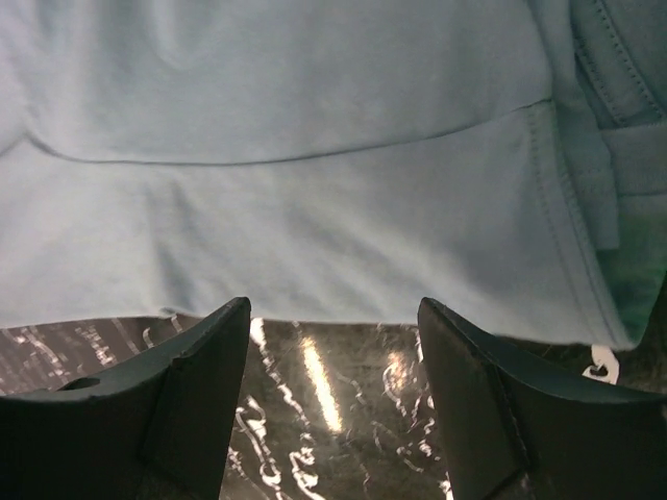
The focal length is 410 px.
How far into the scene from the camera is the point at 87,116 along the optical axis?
0.181m

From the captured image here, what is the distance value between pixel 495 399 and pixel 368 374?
16.1cm

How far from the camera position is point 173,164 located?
0.615ft

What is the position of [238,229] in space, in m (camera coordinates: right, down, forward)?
(-0.048, -0.012, 0.195)

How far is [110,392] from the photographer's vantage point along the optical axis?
2.65 inches

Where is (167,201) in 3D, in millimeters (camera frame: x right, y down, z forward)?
(-85, -26, 203)

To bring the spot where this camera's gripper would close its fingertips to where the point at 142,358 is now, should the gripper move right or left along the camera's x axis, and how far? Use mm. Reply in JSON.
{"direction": "left", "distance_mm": 42}

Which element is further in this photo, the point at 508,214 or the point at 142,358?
the point at 508,214

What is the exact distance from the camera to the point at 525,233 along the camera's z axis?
0.136m

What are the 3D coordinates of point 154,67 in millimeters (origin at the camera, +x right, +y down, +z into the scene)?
(-72, -73, 158)

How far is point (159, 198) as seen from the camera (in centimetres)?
20.3

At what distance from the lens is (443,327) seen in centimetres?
11.6

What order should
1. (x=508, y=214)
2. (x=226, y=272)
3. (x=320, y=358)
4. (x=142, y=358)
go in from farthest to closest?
(x=320, y=358) → (x=226, y=272) → (x=508, y=214) → (x=142, y=358)

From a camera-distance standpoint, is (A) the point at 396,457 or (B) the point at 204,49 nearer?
(B) the point at 204,49

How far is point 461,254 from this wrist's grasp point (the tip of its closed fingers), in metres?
0.054

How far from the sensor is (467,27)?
121 millimetres

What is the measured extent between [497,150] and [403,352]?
11.9 centimetres

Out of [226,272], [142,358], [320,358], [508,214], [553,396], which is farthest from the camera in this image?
[320,358]

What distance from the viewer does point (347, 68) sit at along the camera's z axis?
14.0cm

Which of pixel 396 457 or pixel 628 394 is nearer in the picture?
pixel 628 394

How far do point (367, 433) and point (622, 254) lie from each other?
189 mm

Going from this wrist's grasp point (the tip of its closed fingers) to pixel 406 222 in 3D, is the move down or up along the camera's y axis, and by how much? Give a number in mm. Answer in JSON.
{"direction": "up", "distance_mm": 32}

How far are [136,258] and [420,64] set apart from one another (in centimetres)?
19.4

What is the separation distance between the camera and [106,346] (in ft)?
1.128

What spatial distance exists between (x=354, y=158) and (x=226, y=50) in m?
0.062

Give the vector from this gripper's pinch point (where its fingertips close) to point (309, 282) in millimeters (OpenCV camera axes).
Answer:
(-12, -6, 45)

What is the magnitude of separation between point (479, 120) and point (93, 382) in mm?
127
